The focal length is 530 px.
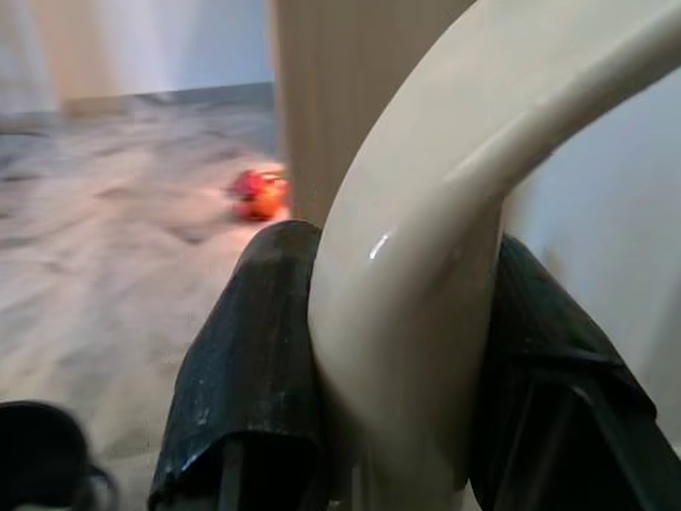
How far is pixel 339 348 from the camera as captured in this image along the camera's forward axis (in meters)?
0.057

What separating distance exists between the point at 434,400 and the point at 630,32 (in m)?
0.045

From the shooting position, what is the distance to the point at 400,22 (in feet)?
2.797

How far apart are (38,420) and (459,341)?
32.86 inches

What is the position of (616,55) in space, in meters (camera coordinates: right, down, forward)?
(0.030, -0.021, 0.058)

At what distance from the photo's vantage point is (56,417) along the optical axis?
71.8 centimetres

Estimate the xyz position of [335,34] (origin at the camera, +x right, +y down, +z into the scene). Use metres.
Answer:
(-0.009, -0.356, 0.848)

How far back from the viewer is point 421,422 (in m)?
0.061

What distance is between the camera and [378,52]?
34.34 inches

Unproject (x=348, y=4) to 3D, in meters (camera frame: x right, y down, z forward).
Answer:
(0.012, -0.395, 0.828)

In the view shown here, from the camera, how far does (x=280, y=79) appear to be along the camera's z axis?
2.894 ft

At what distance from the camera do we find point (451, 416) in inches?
2.50

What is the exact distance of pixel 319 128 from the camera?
0.927 metres

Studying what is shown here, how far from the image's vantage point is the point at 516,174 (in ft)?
0.201
